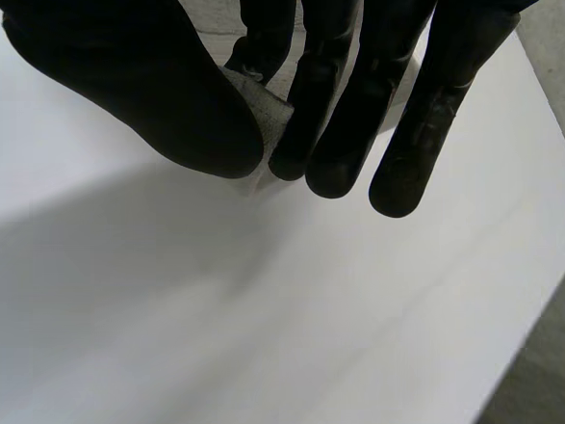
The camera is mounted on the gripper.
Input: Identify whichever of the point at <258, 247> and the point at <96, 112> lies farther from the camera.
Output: the point at <258, 247>
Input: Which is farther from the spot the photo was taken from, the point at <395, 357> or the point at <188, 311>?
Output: the point at <395, 357>
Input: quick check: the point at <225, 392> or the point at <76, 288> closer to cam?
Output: the point at <76, 288>
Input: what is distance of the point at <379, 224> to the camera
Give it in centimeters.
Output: about 33.3 cm
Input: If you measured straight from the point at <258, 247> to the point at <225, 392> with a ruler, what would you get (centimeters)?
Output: about 9.3 cm
